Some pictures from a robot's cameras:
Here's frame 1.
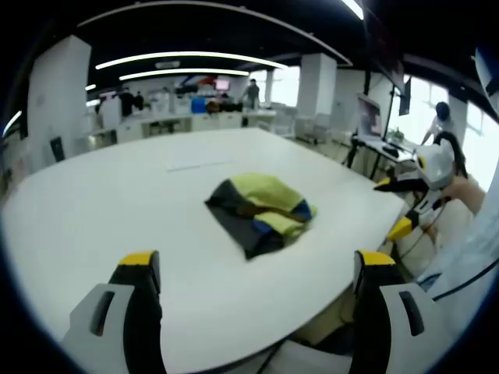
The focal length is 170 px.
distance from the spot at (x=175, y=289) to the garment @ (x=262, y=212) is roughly 0.23 meters
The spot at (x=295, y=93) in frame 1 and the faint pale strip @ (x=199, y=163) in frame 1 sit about 5.02 meters from each other.
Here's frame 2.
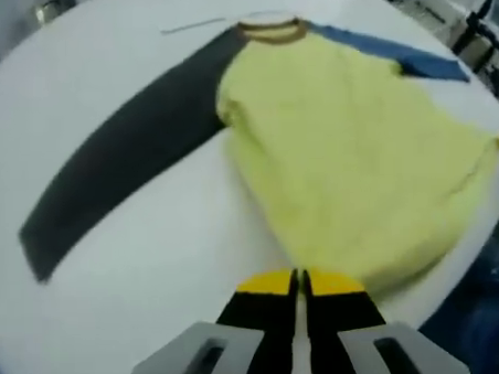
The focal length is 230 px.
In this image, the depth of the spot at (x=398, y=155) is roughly 0.21 meters.
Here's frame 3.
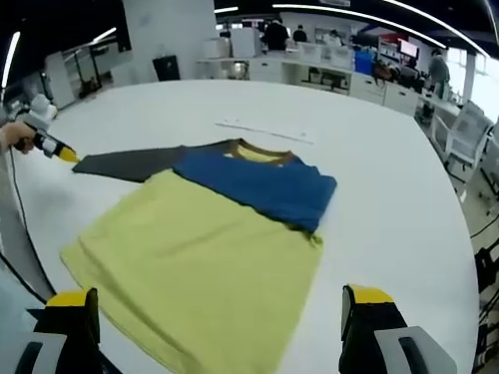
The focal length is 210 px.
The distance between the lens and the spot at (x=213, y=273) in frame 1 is 0.24 meters.
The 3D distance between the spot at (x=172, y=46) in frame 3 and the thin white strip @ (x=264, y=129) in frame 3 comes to 2.81 meters.
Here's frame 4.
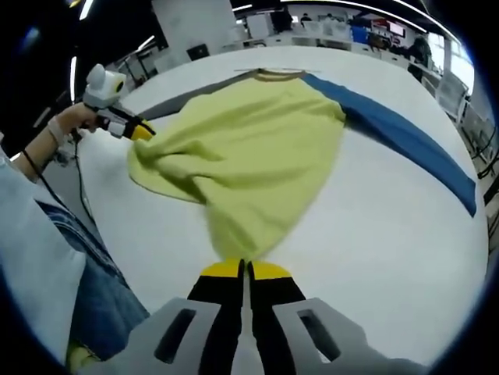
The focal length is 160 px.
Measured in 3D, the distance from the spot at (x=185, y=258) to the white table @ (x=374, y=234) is 0.17 meters.
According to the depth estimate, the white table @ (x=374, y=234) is 0.11 meters from the camera.
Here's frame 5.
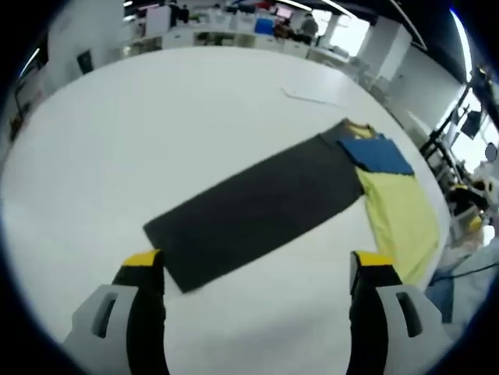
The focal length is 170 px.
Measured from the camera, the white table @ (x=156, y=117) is 0.25 meters away.
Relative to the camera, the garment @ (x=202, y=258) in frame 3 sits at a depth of 0.26 meters.
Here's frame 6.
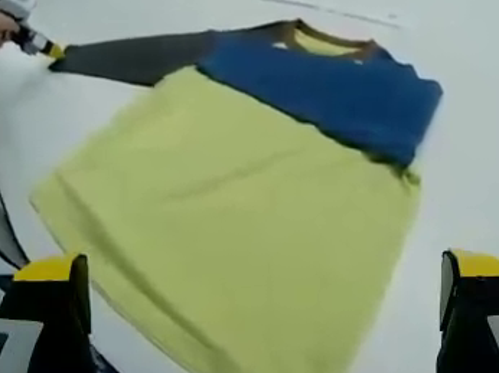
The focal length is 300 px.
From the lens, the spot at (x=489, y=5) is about 0.42 meters away.
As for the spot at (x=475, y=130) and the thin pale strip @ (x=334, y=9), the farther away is the thin pale strip @ (x=334, y=9).
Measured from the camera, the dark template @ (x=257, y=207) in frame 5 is 0.19 meters away.
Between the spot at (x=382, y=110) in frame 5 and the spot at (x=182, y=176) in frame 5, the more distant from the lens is the spot at (x=382, y=110) in frame 5.
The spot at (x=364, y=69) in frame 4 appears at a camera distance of 0.34 meters.
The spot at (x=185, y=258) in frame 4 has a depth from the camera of 0.13 meters.
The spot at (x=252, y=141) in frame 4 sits 0.20 meters from the camera.
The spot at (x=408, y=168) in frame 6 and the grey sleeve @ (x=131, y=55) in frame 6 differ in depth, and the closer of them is the spot at (x=408, y=168) in frame 6.
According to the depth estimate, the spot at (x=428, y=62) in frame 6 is 0.34 meters from the camera.
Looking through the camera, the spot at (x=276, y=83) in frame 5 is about 0.42 meters away.
